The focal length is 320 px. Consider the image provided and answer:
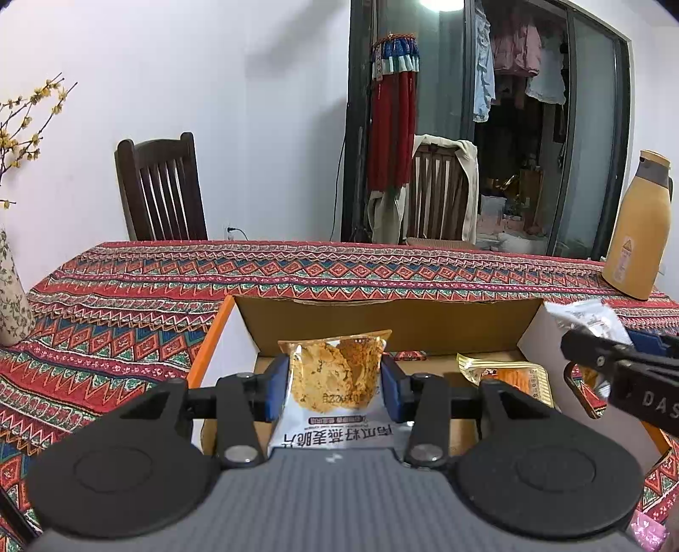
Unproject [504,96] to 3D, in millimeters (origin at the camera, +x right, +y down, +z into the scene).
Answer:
(1714, -1894, 2471)

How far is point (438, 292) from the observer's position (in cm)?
44.4

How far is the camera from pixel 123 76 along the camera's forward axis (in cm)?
53.9

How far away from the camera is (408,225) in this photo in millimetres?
1542

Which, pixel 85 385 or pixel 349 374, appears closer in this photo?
pixel 349 374

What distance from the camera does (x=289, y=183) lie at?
1753 mm

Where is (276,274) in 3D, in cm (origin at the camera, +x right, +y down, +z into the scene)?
(-8.8, -1.4, 47.2)

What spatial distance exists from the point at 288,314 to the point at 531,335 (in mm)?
260

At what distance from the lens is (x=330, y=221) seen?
187.8cm

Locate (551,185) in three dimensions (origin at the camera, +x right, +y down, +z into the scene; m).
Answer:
(2.396, -1.084, 2.808)

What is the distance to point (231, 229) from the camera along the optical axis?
154.8 cm

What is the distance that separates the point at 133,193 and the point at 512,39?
10.026 feet

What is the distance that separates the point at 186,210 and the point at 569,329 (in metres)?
1.086

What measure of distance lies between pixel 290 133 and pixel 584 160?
2.158 m

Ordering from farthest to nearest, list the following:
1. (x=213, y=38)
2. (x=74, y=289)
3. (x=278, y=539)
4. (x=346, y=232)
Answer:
(x=346, y=232) → (x=213, y=38) → (x=74, y=289) → (x=278, y=539)

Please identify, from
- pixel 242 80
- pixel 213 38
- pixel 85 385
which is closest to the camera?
pixel 85 385

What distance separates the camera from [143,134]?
2.313ft

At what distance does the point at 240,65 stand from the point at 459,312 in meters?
1.718

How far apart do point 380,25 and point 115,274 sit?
1.940 m

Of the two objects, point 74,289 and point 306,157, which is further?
point 306,157

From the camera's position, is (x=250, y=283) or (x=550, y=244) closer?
(x=250, y=283)

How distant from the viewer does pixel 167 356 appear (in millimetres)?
292

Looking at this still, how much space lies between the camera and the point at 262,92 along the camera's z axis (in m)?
1.507
